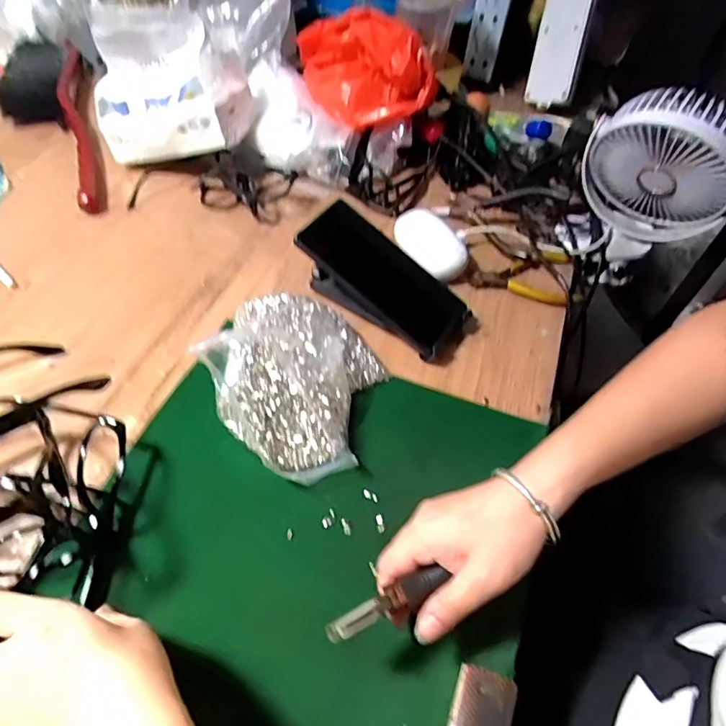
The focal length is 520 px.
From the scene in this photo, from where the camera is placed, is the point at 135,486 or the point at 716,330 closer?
the point at 716,330

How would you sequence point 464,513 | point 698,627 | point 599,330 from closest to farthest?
point 464,513 → point 698,627 → point 599,330

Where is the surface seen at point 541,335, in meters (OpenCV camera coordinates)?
(0.180, -0.028, 0.523)

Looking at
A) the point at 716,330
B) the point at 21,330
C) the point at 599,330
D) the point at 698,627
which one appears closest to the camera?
the point at 716,330

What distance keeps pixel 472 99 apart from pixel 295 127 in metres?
0.269

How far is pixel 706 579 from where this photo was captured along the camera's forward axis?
4.220 feet

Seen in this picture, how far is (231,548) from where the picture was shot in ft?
1.207

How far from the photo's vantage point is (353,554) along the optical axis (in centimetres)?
37.0

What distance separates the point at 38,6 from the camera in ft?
2.526

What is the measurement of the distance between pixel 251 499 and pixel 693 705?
327 millimetres

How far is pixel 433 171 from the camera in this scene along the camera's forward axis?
685mm

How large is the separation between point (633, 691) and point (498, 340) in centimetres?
29.6

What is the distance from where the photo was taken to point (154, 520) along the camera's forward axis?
37.5cm

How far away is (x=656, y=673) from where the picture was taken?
0.357 metres

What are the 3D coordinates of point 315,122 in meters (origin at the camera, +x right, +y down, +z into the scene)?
(-0.057, -0.288, 0.618)

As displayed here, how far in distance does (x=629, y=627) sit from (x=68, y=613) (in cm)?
41.7

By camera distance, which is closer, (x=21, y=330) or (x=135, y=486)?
(x=135, y=486)

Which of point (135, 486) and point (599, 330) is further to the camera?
point (599, 330)

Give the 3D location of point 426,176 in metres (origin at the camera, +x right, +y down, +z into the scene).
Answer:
(0.085, -0.248, 0.687)

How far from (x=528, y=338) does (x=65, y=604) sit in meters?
0.430

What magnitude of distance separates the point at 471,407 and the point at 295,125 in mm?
411

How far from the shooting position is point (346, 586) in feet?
1.169

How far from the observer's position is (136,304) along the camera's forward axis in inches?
19.98
